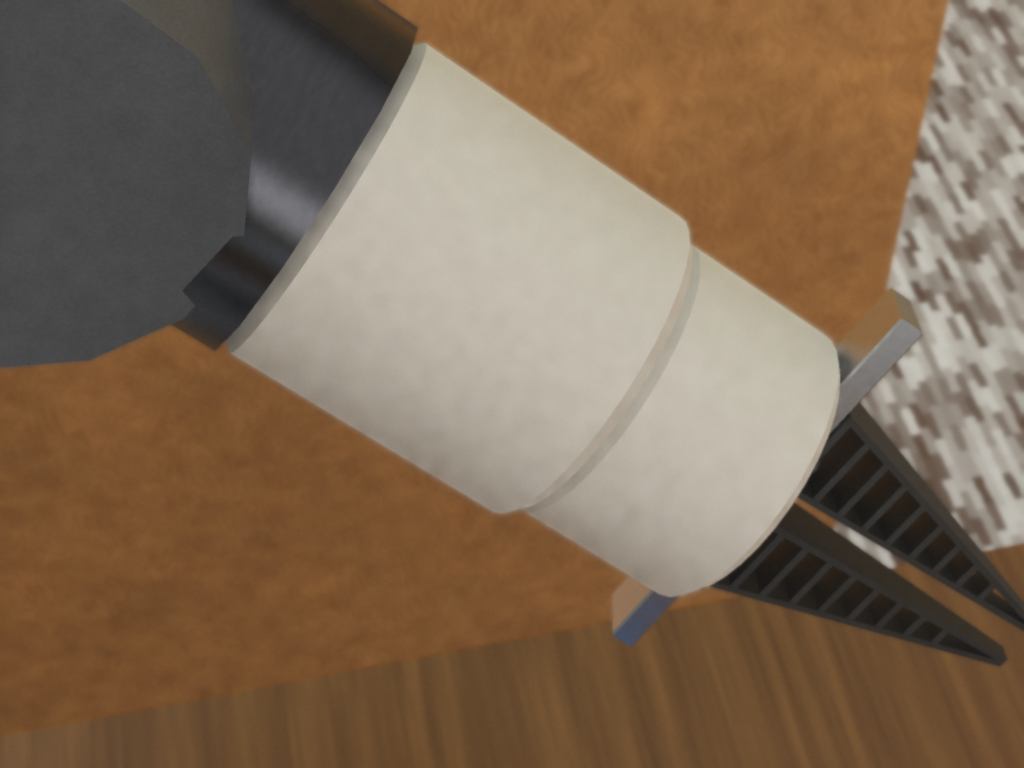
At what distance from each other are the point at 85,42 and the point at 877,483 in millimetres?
191

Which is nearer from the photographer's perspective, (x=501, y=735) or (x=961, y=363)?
(x=501, y=735)

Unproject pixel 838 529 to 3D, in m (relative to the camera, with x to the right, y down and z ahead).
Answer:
(0.298, 0.133, 1.504)

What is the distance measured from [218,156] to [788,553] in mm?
156

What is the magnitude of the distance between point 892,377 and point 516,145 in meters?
1.36

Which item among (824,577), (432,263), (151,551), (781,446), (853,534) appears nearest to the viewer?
(432,263)

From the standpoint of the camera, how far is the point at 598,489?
319mm

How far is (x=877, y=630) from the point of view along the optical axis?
14.41 inches

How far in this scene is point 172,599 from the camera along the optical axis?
3.292ft

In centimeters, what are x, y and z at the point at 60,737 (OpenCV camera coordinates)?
(-13.1, 10.3, 47.9)

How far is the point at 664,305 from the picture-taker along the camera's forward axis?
0.31 metres

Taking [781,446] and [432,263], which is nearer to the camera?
[432,263]

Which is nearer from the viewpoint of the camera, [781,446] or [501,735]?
[781,446]

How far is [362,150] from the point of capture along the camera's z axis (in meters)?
0.29

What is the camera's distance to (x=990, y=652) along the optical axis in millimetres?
370

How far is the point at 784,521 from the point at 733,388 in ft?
0.16

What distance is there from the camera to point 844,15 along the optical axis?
29.76 inches

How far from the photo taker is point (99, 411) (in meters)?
0.86

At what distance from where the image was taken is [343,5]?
0.30m

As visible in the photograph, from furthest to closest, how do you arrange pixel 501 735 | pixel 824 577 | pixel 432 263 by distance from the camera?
pixel 501 735
pixel 824 577
pixel 432 263

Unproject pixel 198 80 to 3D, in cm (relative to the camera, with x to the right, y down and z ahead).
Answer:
(-5.0, -4.8, 26.3)

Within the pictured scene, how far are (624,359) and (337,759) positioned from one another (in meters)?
0.21
